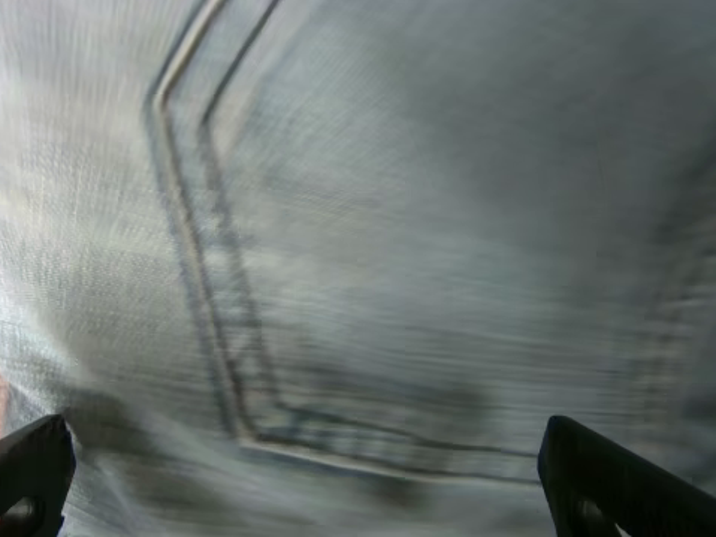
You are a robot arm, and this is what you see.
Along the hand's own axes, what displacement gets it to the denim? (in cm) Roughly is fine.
right: 1 centimeter; up: 3 centimeters; forward: 4 centimeters
